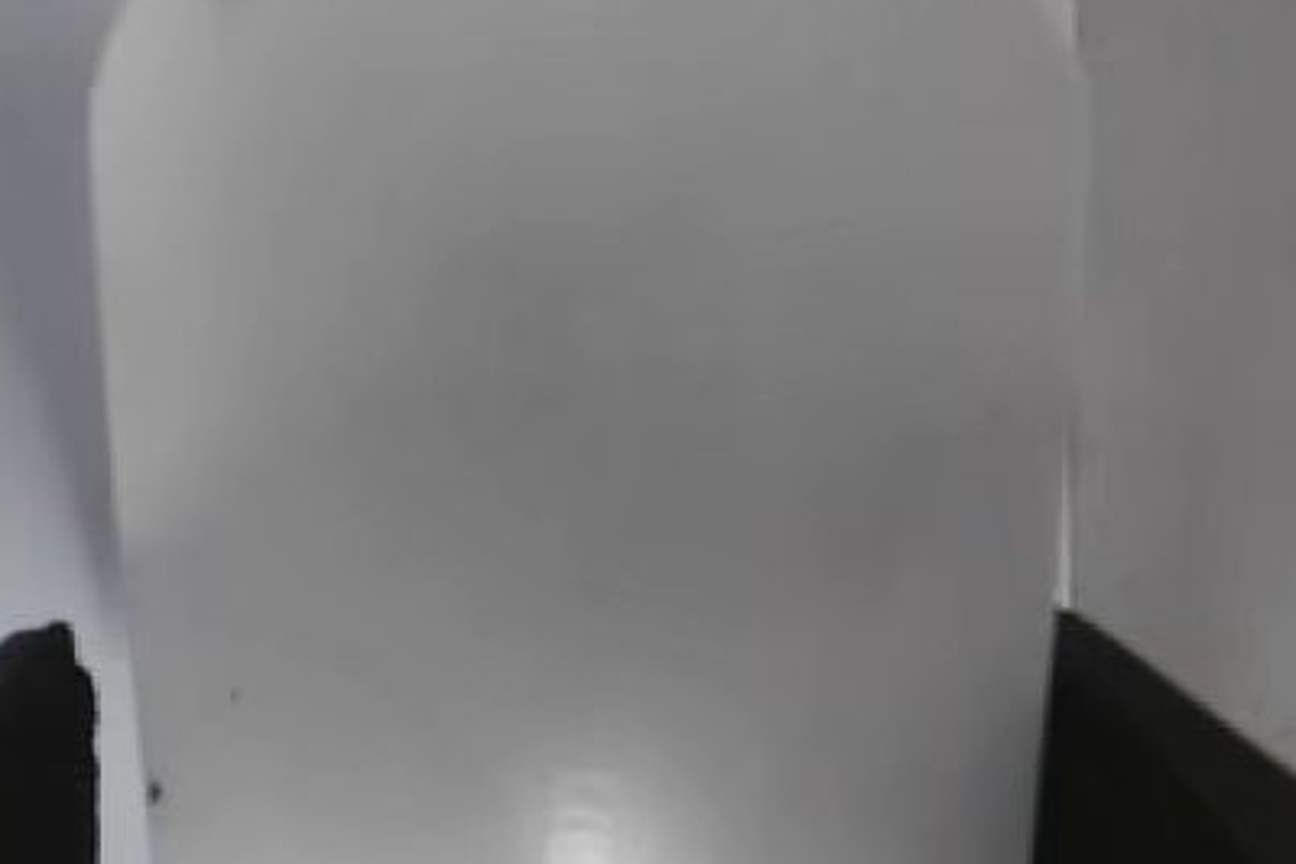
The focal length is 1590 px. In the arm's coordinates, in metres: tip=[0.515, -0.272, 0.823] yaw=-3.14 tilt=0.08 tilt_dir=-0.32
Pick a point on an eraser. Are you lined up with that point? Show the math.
Eraser: pixel (576, 323)
Spot straight below the gripper: (534, 726)
Offset right in the image ≈ 0.003 m
Offset up in the image ≈ 0.034 m
Image right, in the arm's axes = (cos(yaw), sin(yaw)) = (cos(-3.14), sin(-3.14)) = (-1.000, -0.002)
Image up, in the arm's axes = (-sin(yaw), cos(yaw)) = (0.002, -1.000)
Move = offset right × image right + offset up × image up = 0.003 × (-1.000, -0.002) + 0.034 × (0.002, -1.000) = (-0.003, -0.034) m
New position = tip + move = (0.515, -0.272) + (-0.003, -0.034) = (0.512, -0.306) m
Distance to move = √((-0.003)² + (-0.034)²) = 0.034 m
Lined up (within 0.02 m)? 0.034 ≥ 0.02, so no
